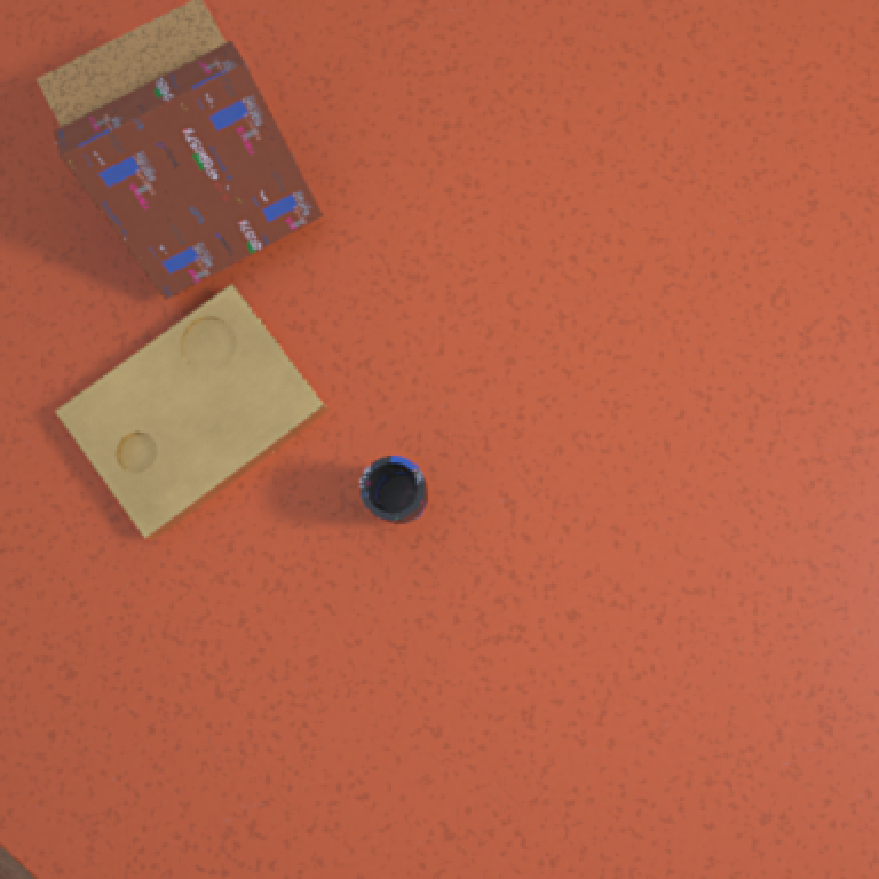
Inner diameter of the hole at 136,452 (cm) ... 2.4
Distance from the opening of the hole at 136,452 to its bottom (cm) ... 0.7
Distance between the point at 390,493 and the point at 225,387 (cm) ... 11.5
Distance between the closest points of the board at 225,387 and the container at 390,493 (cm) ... 5.2
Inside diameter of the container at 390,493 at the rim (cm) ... 2.8
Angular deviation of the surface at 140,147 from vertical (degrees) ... 32
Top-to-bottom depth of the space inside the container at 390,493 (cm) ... 5.0
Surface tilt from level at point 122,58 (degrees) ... 0
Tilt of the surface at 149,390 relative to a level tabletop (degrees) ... 0
